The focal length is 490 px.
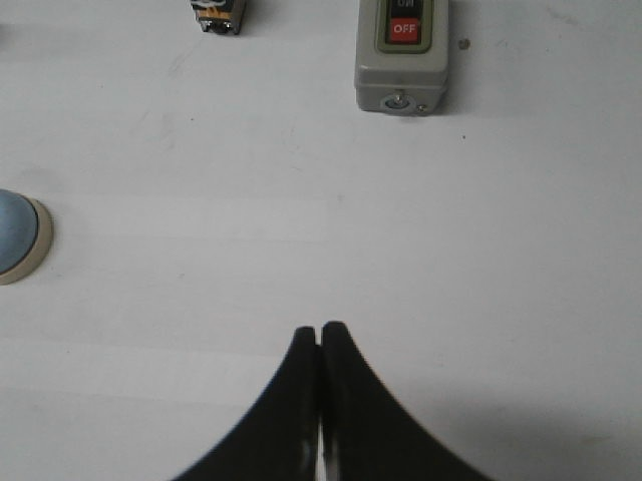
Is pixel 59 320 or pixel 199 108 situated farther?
pixel 199 108

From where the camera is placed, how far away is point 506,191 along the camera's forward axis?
1.064 ft

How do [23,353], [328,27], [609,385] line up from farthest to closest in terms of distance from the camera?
[328,27] → [23,353] → [609,385]

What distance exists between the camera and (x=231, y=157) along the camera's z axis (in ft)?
1.140

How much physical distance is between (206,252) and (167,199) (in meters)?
0.048

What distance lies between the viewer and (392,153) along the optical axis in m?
0.340

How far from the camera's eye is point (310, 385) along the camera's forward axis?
0.086 m

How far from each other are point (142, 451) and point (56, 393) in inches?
2.57

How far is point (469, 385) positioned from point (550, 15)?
0.900ft

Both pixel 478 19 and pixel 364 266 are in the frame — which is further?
pixel 478 19

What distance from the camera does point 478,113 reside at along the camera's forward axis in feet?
1.133

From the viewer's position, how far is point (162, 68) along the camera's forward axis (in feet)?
1.235

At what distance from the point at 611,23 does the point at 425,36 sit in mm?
161

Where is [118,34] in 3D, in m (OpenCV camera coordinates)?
(-0.156, -0.152, 0.390)

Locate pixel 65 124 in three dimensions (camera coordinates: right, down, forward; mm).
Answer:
(-184, -76, 365)

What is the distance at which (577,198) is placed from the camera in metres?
0.319

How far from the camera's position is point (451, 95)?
1.154 feet

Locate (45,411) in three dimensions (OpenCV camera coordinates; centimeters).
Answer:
(-16.3, 11.0, 29.9)

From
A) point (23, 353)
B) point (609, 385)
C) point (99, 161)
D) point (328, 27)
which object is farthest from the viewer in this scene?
point (328, 27)

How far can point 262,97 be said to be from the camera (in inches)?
14.26

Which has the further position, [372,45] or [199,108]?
[199,108]

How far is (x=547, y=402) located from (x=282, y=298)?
164 millimetres

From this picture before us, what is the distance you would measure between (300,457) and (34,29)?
44.3cm
